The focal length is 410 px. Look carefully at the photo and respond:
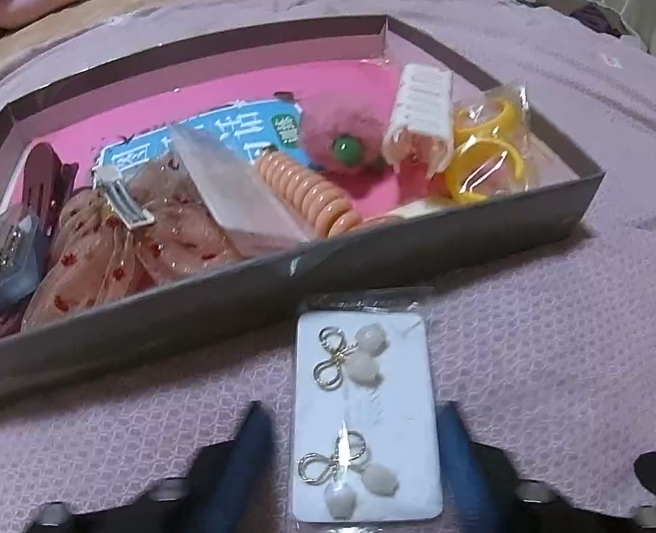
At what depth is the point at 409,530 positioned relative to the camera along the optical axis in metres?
0.093

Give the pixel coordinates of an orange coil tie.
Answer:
(313, 193)

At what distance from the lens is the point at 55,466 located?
100 mm

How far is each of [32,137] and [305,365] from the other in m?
0.280

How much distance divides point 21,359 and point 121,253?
0.051 m

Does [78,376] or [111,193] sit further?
[111,193]

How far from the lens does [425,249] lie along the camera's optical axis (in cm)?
13.3

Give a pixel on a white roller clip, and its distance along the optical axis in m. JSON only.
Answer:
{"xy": [419, 111], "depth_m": 0.166}

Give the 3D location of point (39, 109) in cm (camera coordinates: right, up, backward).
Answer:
(-21.2, 12.3, -23.0)

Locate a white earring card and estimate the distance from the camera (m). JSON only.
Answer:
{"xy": [364, 416], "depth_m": 0.102}

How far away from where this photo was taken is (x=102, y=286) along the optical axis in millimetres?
125

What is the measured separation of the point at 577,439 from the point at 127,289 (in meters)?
0.161

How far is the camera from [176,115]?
0.781 ft

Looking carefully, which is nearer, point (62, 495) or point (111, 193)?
point (62, 495)

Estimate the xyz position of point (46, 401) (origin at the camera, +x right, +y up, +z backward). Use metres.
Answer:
(-0.101, -0.044, -0.114)

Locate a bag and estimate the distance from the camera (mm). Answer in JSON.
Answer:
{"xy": [484, 149], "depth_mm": 170}

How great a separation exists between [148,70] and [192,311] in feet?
0.749

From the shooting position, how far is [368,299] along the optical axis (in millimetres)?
131

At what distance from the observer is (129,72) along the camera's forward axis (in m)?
0.247

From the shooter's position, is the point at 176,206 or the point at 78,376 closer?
the point at 78,376

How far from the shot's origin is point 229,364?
127 millimetres

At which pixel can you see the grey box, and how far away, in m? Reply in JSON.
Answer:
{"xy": [244, 316], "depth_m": 0.125}
